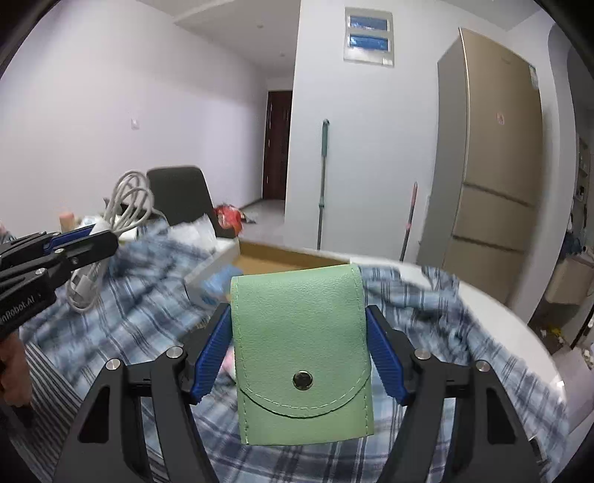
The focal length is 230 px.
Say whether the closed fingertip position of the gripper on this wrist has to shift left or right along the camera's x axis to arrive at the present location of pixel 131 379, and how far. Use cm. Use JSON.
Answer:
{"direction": "left", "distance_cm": 6.1}

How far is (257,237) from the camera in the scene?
2.65 meters

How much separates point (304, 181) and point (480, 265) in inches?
45.40

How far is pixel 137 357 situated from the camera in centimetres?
21.4

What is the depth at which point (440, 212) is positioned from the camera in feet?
3.49

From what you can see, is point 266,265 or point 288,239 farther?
point 288,239

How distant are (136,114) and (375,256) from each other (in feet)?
7.16

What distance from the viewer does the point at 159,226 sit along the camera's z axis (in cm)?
52.4

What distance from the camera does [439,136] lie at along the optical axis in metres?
1.06

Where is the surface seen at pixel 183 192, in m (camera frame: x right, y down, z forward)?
(-0.534, -0.265, 0.967)

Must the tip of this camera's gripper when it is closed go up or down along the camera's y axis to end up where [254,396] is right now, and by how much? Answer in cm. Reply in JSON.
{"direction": "down", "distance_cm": 3.5}

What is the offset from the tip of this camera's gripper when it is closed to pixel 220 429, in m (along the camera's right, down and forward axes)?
(-0.072, 0.135, 0.027)

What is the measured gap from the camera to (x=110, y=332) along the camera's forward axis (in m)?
0.23

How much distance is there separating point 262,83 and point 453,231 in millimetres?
3958

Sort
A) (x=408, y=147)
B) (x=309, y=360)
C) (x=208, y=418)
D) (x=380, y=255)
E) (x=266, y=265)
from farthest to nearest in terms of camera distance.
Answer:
(x=380, y=255)
(x=408, y=147)
(x=266, y=265)
(x=208, y=418)
(x=309, y=360)

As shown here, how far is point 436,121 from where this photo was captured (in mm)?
1063

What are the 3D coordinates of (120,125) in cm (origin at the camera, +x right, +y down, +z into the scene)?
(-134.8, -94.2, 117.4)

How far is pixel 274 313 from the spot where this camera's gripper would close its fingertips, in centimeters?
2.4

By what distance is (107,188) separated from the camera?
1232 mm

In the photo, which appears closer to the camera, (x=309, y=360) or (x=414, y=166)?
(x=309, y=360)

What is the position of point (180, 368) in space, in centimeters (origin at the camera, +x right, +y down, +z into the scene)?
(-4.2, 4.3, 6.6)

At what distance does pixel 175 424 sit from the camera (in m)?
0.04

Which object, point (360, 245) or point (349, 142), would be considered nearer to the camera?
point (349, 142)

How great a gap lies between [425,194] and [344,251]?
2.201ft

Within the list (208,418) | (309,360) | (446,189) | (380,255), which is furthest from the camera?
(380,255)

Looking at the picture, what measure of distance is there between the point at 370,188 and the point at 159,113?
190.9 cm

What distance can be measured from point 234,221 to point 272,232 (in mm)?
546
